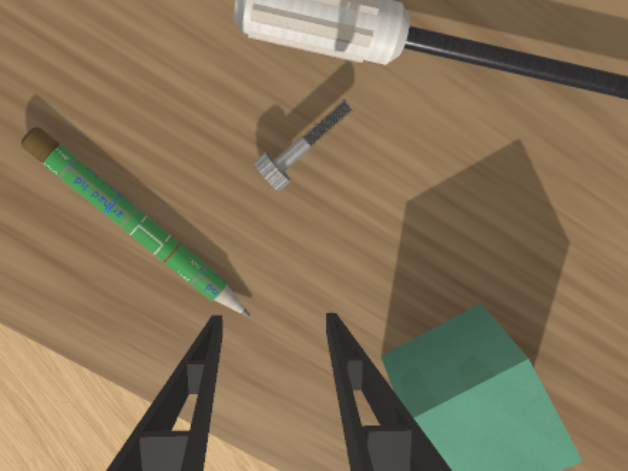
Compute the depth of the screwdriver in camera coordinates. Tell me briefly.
Depth: 6.5 inches.
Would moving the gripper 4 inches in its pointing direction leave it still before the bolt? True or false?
false
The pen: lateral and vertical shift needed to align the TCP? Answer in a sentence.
Shift 1.7 inches to the left and 0.5 inches up.
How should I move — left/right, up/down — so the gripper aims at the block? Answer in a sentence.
Adjust 2.3 inches to the right and 1.3 inches down.
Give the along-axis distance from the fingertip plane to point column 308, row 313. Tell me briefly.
Around 2.2 inches to go.
